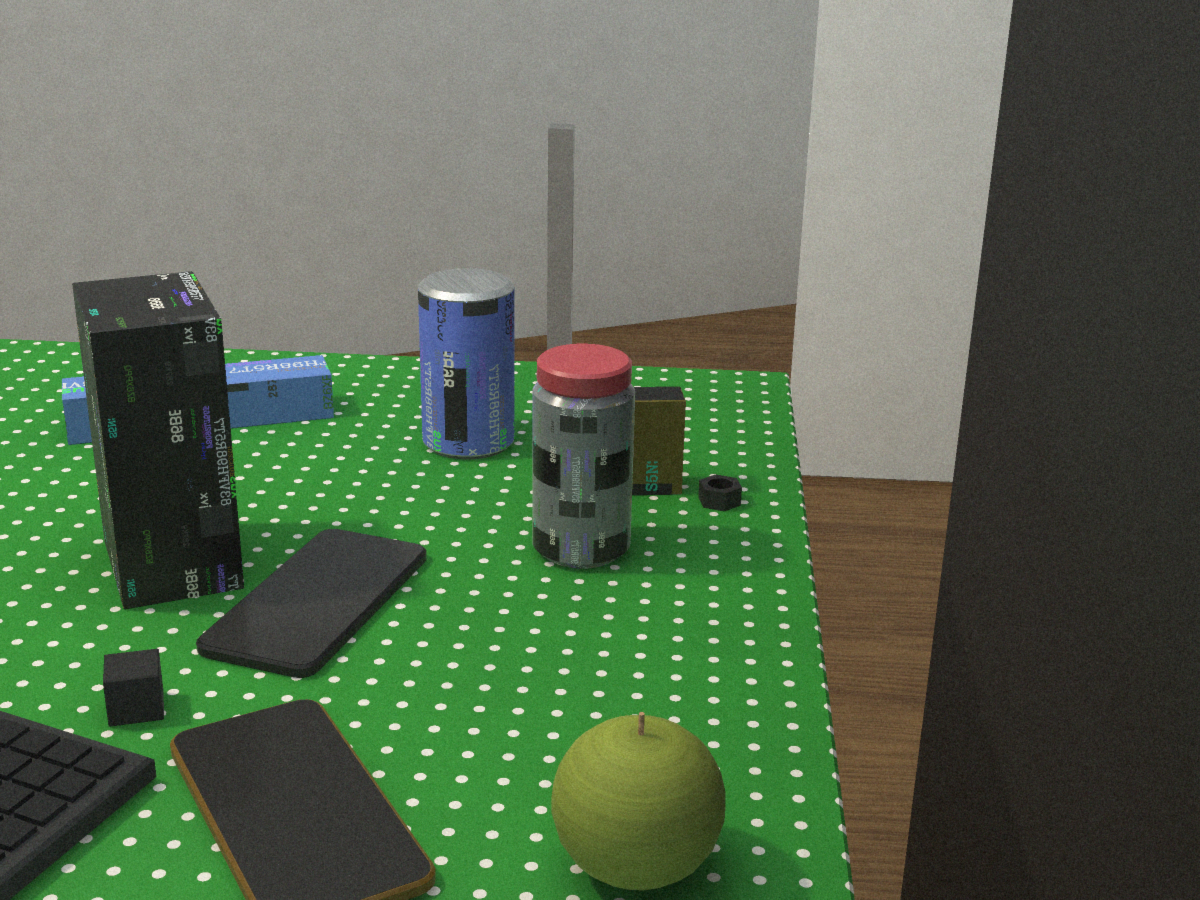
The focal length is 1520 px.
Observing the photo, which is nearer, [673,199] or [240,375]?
[240,375]

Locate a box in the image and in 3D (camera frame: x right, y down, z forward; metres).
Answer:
[160, 436], at (-0.242, -0.007, 0.838)

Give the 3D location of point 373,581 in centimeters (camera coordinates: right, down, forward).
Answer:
(-13.2, 7.7, 88.9)

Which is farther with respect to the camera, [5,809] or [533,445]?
[533,445]

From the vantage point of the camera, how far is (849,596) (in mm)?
2700

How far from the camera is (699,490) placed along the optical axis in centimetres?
101.5

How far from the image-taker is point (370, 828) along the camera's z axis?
2.233 ft

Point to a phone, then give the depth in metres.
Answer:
(312, 603), 0.864 metres

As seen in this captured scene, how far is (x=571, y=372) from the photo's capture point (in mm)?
875

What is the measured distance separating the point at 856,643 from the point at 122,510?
1866 mm

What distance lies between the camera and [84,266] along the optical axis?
3399mm

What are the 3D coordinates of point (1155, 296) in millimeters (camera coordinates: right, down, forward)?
(273, -75, 746)

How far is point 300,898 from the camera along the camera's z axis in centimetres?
63.7

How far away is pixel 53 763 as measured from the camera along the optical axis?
2.328ft

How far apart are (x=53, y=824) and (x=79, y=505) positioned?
36.0 centimetres

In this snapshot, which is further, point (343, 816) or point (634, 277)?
point (634, 277)

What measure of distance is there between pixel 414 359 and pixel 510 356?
0.213 m

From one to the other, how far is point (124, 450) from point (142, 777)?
20.0cm

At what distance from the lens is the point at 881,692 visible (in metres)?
2.417
